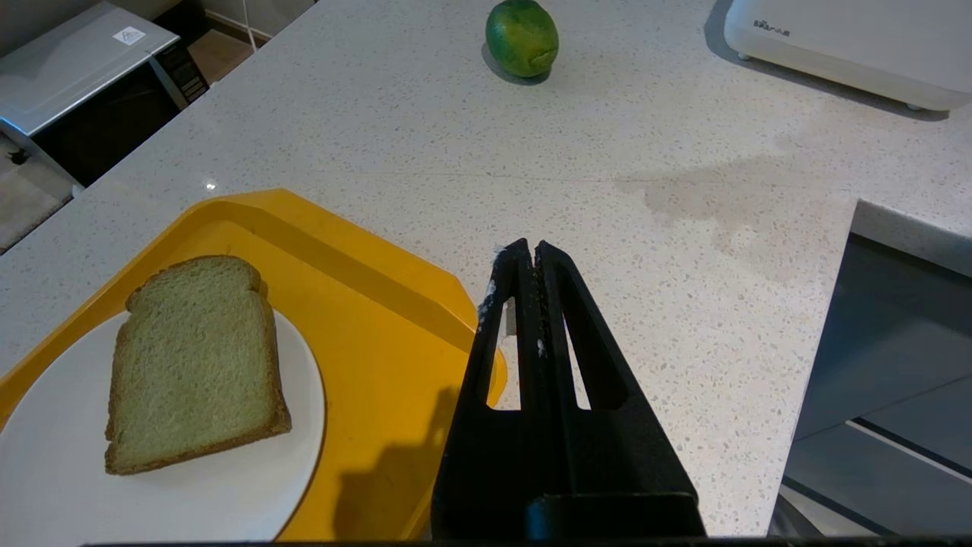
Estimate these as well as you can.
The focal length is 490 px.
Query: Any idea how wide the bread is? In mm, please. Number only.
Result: 110
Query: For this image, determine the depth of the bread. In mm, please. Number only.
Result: 328
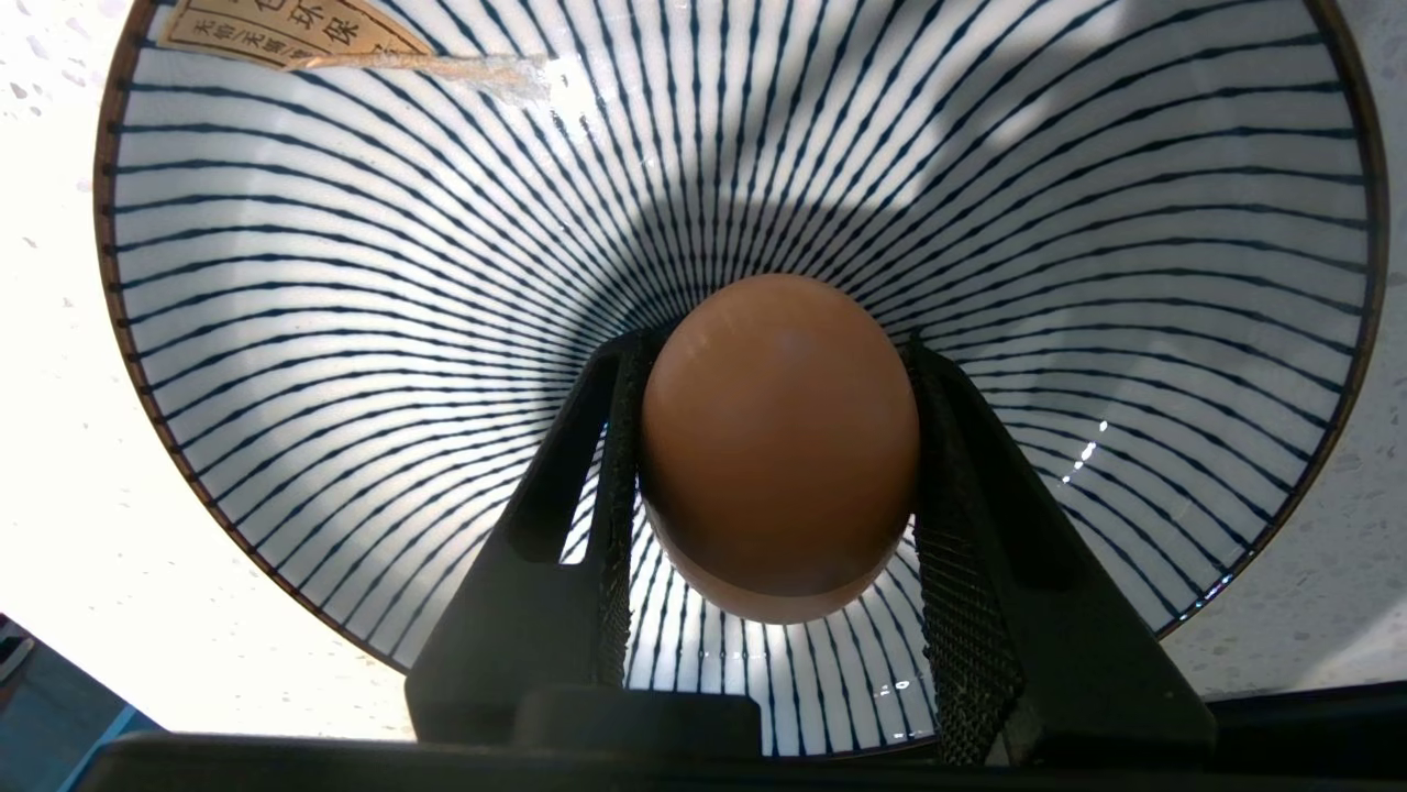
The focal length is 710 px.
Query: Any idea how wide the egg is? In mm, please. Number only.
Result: 42
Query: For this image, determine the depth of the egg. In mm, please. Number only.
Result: 98
